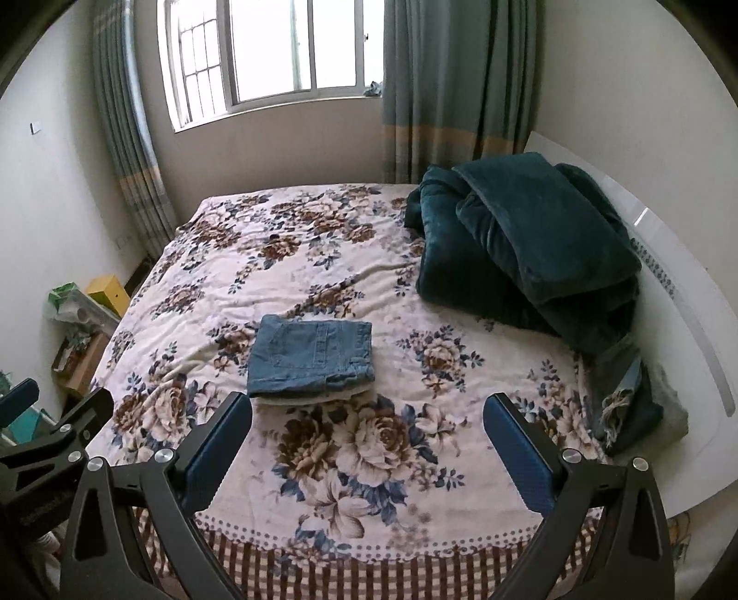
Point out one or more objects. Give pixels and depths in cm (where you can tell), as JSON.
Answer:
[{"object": "dark teal blanket", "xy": [529, 249], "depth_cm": 64.7}, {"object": "white headboard", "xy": [683, 323]}]

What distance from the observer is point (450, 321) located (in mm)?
816

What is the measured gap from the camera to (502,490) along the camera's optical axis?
481mm

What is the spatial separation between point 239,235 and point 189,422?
2.753 feet

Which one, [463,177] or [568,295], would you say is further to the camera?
[463,177]

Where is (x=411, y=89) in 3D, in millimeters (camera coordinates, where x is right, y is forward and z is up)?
(236, 1130, 1161)

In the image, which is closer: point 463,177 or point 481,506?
point 481,506

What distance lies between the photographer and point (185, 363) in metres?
0.70

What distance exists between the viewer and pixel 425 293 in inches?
33.20

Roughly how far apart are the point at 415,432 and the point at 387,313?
1.190 feet

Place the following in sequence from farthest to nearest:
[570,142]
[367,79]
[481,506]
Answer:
[367,79], [570,142], [481,506]

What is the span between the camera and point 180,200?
169.0 cm

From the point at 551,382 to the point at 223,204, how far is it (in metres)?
1.71

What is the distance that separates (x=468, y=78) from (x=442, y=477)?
68.49 inches

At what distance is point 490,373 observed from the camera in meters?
0.69

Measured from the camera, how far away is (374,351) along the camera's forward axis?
74.8 centimetres

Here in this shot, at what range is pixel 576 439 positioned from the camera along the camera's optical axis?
0.54 m

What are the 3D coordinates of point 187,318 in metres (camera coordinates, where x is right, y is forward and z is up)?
(-0.600, 0.821, -0.017)
